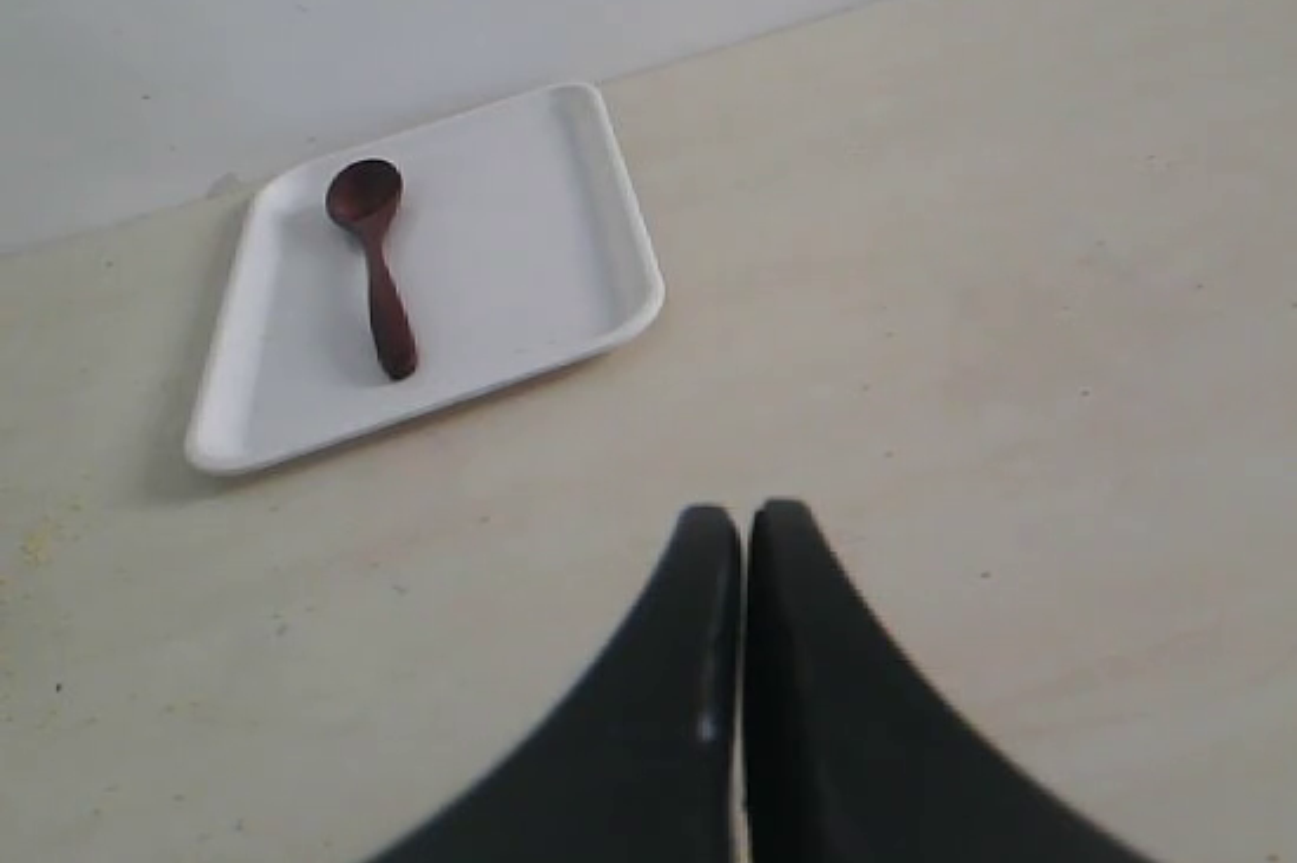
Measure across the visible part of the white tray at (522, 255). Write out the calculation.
Physical size ≈ 19.8 cm
Edges: (213, 339), (636, 198)
Size in the image = √((636 − 213)² + (339 − 198)²) = 446 px
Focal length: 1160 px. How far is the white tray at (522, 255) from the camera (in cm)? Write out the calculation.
Depth = focal length × physical size ÷ size in the image = 1160 × 19.8 ÷ 446 = 51.5 cm
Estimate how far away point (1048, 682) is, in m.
0.30
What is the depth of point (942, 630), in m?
0.32
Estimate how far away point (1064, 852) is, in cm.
6.3
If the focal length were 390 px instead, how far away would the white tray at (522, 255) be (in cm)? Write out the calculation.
Depth = focal length × physical size ÷ size in the image = 390 × 19.8 ÷ 446 = 17.3 cm
